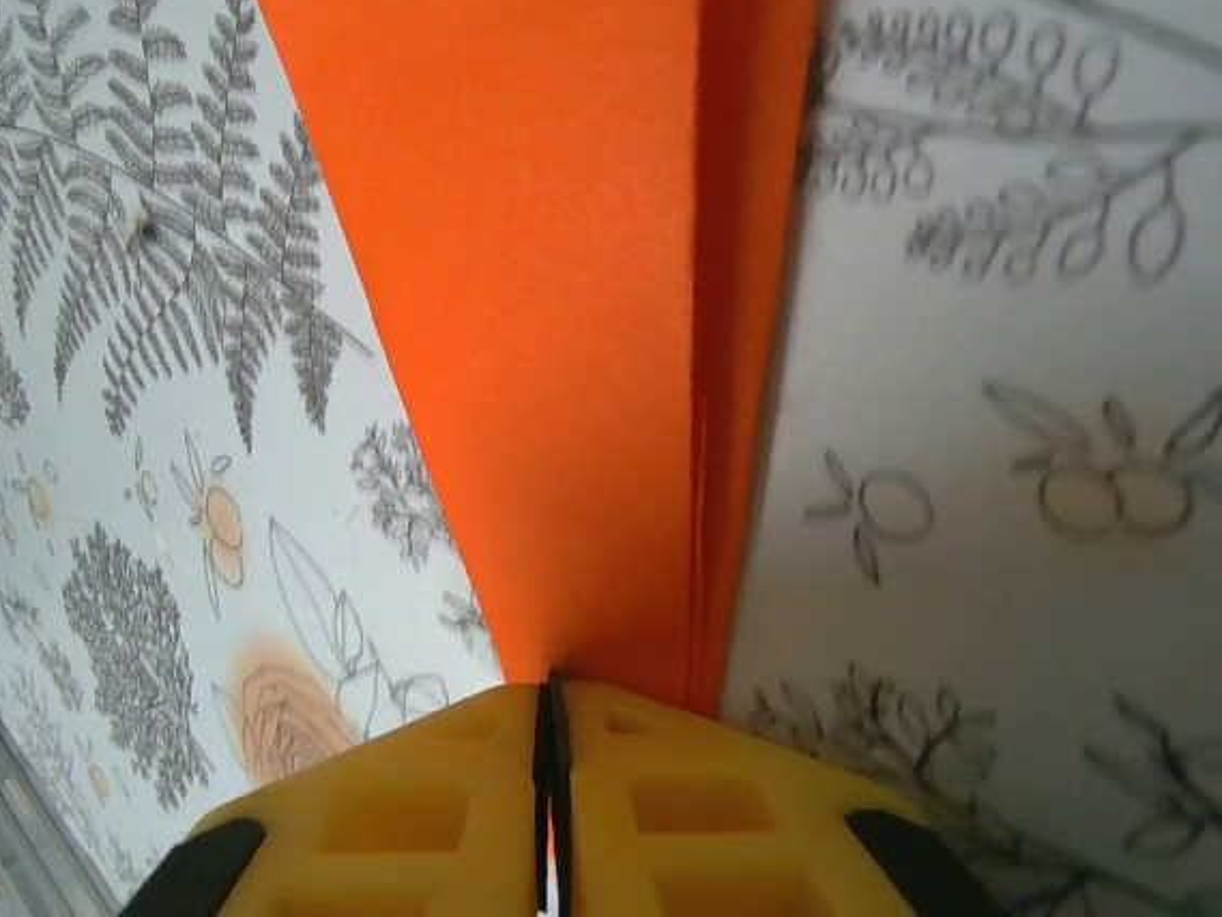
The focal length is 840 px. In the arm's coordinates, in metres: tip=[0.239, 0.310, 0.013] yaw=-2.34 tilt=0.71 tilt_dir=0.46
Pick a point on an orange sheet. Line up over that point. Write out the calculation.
Orange sheet: pixel (495, 48)
Spot straight below the gripper: (566, 709)
Offset right in the picture ≈ 0.000 m
Offset up in the picture ≈ 0.069 m
Picture right, in the arm's axes = (cos(yaw), sin(yaw)) = (cos(-2.34), sin(-2.34)) = (-0.696, -0.718)
Picture up, in the arm's axes = (-sin(yaw), cos(yaw)) = (0.718, -0.696)
Move = offset right × picture right + offset up × picture up = 0.000 × (-0.696, -0.718) + 0.069 × (0.718, -0.696) = (0.050, -0.048) m
Target = tip + move = (0.239, 0.310) + (0.050, -0.048) = (0.289, 0.262) m
Distance to move = √(0.050² + (-0.048)²) = 0.069 m
Already lined up (within 0.02 m)? 0.069 ≥ 0.02, so no
